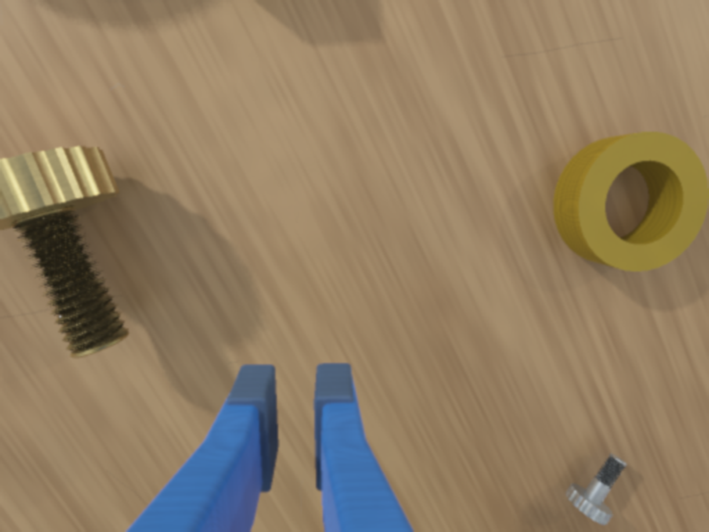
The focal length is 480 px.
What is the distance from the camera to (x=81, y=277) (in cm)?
15.6

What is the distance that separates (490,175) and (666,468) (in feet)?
0.542

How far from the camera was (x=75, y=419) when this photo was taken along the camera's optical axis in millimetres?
193

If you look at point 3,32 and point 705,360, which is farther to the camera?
point 705,360

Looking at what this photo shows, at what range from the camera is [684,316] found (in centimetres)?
21.4

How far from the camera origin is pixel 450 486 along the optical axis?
8.51 inches

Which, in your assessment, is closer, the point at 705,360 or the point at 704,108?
the point at 704,108

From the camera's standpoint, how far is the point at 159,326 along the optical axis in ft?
0.624

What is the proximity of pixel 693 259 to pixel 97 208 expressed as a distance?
24.8cm

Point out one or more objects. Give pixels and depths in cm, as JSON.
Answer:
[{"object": "bolt", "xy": [58, 241], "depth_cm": 15.4}]

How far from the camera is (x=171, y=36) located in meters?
0.173

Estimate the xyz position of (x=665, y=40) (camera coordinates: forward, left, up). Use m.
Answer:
(0.192, -0.125, 0.090)

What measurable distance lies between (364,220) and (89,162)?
3.84 inches

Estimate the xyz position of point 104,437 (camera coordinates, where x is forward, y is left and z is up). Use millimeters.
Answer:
(195, 102, -70)

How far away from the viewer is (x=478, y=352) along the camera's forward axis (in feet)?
0.678

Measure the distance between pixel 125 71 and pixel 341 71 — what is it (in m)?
0.078

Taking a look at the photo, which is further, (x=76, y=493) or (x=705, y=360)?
(x=705, y=360)

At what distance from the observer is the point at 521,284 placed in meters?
0.203
